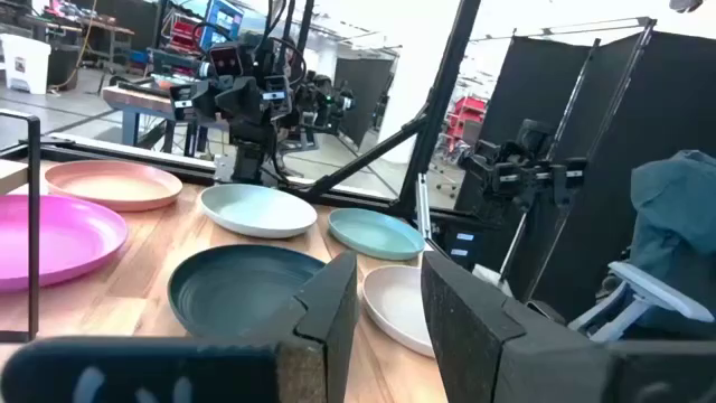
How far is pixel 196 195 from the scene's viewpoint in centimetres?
65.8

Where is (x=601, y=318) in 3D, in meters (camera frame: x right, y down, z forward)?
(0.855, 0.403, 1.272)

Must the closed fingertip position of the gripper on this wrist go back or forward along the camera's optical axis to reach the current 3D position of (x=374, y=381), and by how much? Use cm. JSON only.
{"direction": "forward", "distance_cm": 23.2}

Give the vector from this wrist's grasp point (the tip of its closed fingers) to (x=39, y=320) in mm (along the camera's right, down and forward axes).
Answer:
(-282, 79, 195)

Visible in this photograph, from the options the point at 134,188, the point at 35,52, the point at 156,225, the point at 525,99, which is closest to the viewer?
the point at 156,225

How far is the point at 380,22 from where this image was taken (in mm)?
4489

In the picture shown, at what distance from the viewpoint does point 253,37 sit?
611mm

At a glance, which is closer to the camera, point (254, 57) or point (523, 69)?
point (254, 57)

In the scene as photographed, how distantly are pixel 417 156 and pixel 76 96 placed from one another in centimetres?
582.3

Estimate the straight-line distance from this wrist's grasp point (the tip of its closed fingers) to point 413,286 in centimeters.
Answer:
44.6

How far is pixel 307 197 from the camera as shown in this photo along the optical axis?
0.776 meters

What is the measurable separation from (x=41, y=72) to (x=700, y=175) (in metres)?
6.105

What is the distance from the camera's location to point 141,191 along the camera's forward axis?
0.599 meters

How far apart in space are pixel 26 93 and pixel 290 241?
18.547 ft

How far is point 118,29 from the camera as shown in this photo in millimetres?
4562

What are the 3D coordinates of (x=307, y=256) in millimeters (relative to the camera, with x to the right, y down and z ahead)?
(-70, 69, 478)

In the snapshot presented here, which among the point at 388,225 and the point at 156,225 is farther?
the point at 388,225

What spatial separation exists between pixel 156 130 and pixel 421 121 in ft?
7.115

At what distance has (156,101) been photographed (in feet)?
5.226

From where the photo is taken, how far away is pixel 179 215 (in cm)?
56.2

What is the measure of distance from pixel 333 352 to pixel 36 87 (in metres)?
6.085

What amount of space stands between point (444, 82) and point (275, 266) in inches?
20.09

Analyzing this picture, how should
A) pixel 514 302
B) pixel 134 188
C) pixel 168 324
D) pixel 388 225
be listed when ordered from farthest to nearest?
1. pixel 388 225
2. pixel 134 188
3. pixel 168 324
4. pixel 514 302

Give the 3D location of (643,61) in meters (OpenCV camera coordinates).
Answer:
(1.305, -0.661, 1.648)

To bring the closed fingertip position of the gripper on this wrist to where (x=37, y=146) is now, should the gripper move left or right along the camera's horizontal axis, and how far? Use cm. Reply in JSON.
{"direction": "left", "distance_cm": 22.8}

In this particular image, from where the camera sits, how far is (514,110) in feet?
7.512

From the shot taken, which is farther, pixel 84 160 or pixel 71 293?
pixel 84 160
